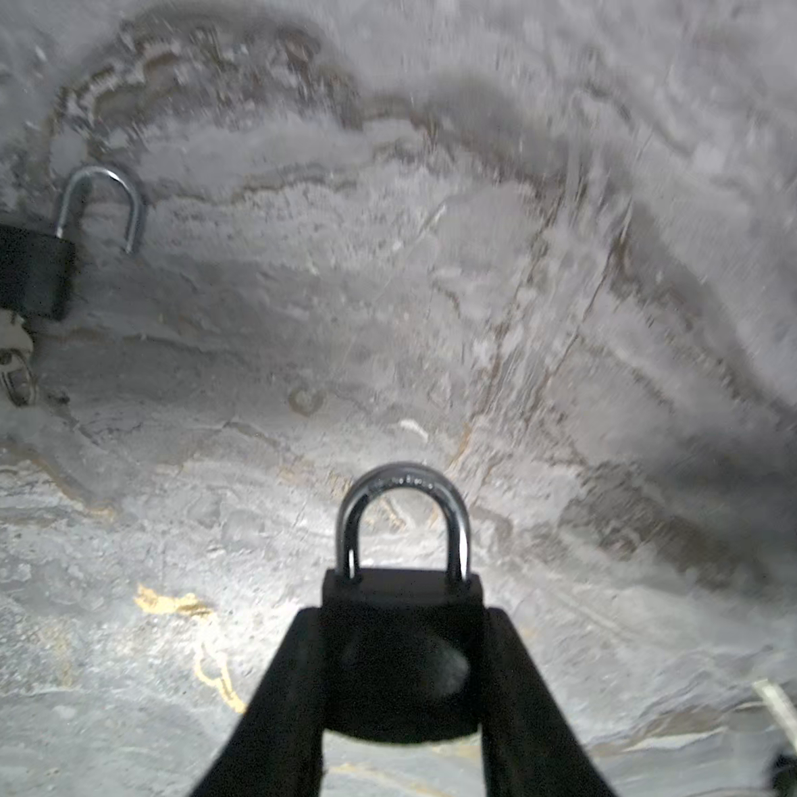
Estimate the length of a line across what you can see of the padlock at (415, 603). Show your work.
Real size ≈ 3.0 cm
Opposite edges: (322, 603), (482, 603)
Apparent size = 482 - 322 = 160 px
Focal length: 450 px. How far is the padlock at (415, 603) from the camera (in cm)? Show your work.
Distance from the camera = focal length * real size / apparent size = 450 * 3.0 / 160 = 8.4 cm
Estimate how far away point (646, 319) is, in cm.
24.7
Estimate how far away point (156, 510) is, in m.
0.180
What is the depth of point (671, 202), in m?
0.253
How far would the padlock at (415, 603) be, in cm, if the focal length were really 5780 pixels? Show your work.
Distance from the camera = focal length * real size / apparent size = 5780 * 3.0 / 160 = 108.4 cm
